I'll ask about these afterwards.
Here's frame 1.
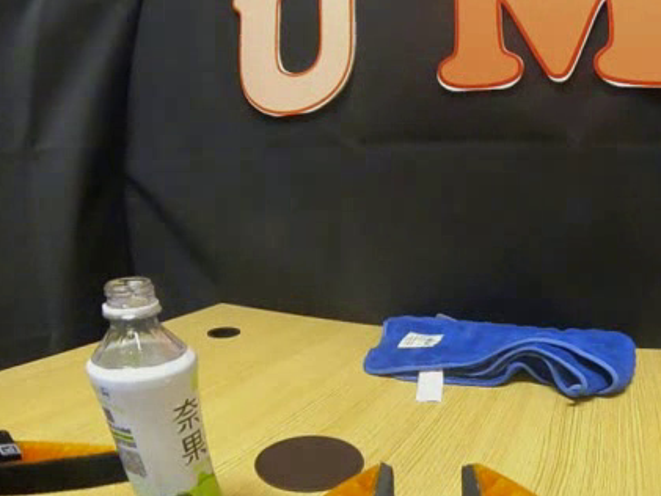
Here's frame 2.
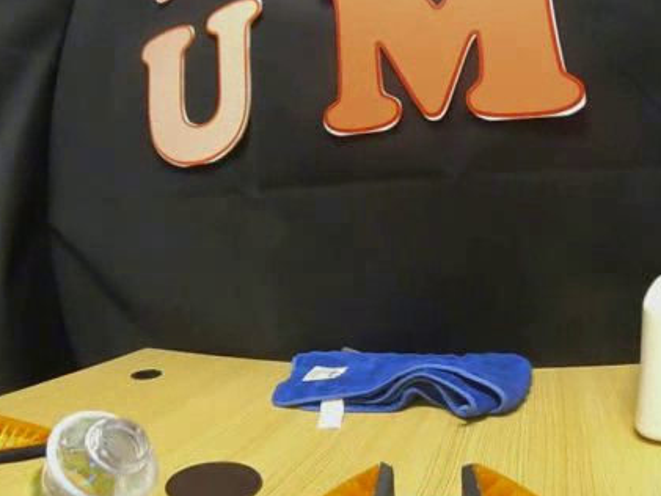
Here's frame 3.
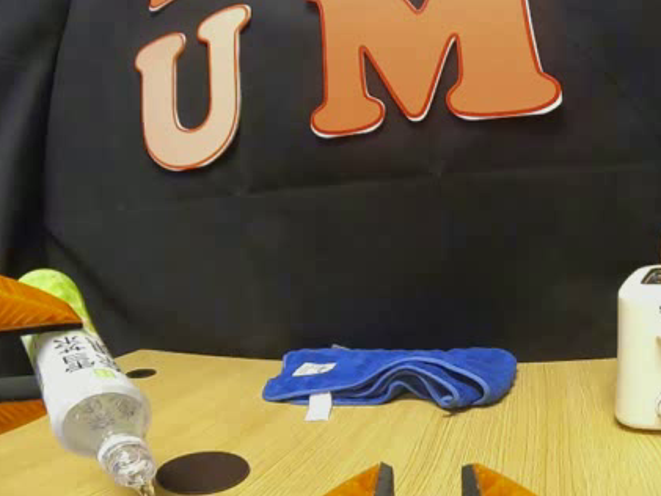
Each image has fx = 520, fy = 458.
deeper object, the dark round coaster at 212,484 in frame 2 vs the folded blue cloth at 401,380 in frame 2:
The folded blue cloth
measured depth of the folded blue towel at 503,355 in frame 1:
52cm
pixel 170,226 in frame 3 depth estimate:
87cm
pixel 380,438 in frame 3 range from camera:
47cm
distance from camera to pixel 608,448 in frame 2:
37cm
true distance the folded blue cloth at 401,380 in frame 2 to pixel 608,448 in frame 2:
26cm
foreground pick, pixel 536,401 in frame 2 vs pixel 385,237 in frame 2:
Pixel 536,401 in frame 2
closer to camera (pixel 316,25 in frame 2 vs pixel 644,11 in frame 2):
Pixel 644,11 in frame 2
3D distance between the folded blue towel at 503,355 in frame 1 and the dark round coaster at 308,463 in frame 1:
26cm
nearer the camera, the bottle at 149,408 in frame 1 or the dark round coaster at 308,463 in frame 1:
The bottle
